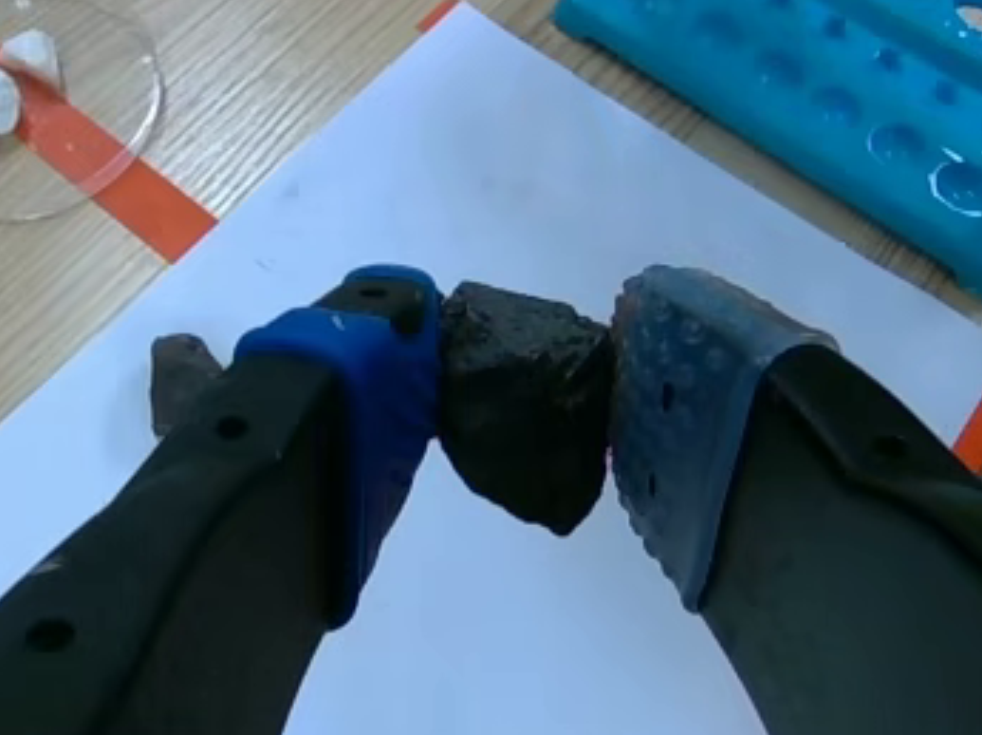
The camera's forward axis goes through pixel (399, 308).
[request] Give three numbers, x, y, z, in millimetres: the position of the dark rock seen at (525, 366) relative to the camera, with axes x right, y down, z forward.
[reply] (15, 7, 139)
